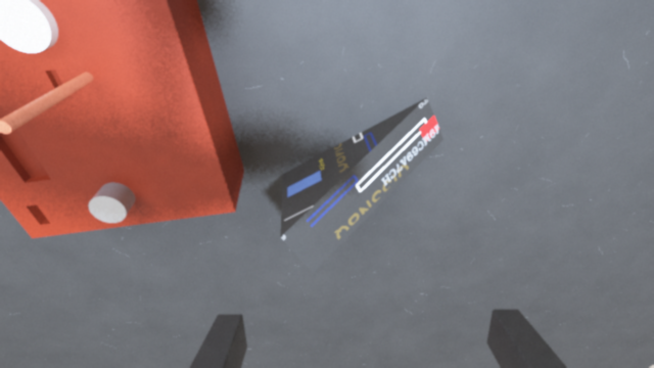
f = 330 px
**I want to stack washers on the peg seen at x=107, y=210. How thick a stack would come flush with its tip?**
16 millimetres

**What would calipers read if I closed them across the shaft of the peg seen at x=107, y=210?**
23 millimetres

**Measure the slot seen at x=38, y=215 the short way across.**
8 millimetres

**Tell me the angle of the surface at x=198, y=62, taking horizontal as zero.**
90 degrees

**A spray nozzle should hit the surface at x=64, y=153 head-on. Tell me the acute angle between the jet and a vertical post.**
0 degrees

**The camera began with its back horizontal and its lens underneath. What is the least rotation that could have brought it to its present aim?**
35 degrees

